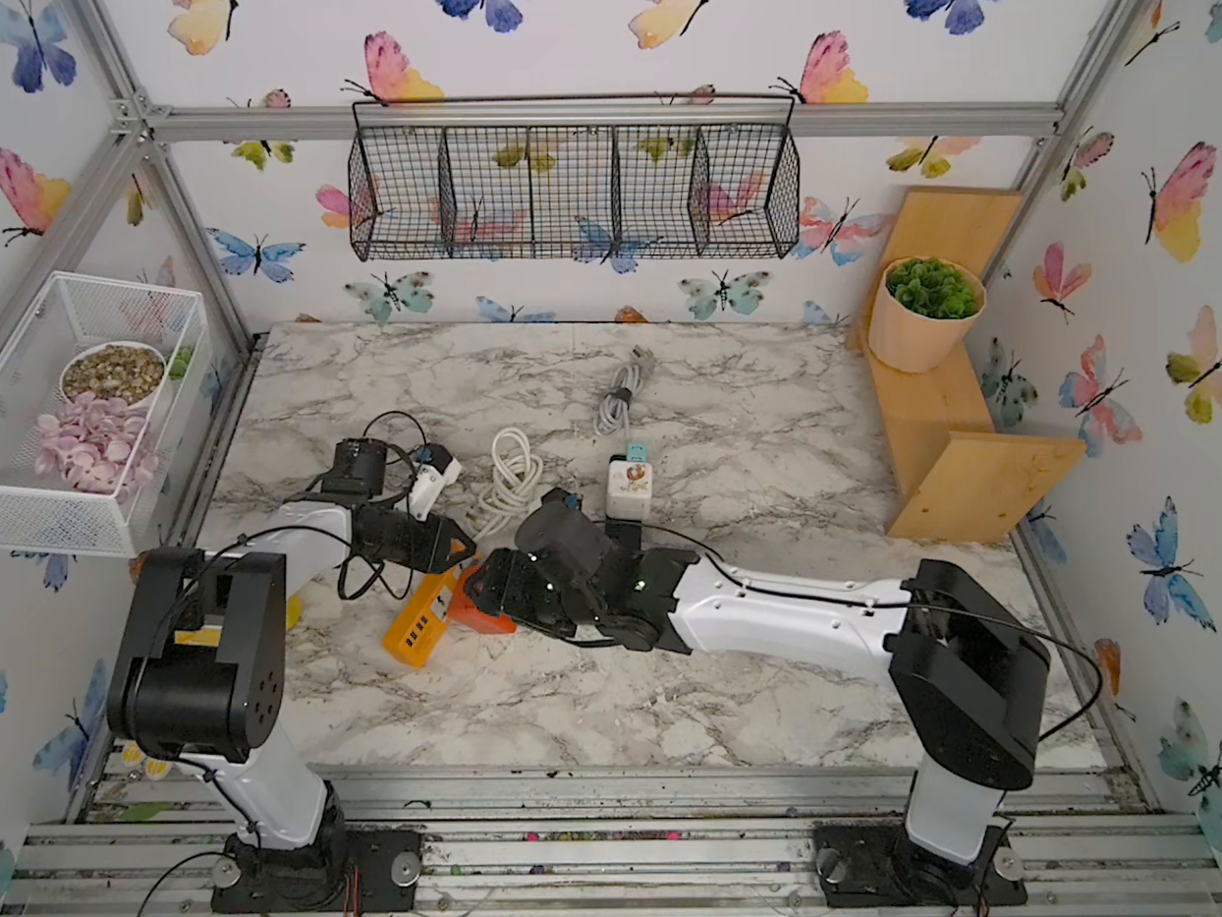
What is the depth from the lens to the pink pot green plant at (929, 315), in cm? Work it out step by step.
True size ~ 16.6 cm
Edges: (929, 257), (929, 373)
Size in the image = 373 - 257 = 116 px
Focal length ~ 740 px
Distance from the camera = focal length * true size / size in the image = 740 * 16.6 / 116 = 105.9 cm
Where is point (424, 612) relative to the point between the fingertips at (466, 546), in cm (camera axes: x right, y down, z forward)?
-3.9, 6.4, -7.6
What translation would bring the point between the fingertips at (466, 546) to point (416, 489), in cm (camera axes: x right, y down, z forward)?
-4.8, -8.2, -8.4
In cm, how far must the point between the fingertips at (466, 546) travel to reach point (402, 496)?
14.3
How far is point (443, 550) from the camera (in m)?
0.87
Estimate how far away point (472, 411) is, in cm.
113.7
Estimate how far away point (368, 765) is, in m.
0.83
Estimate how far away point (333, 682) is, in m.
0.88
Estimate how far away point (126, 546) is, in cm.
66.3
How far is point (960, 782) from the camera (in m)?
0.50
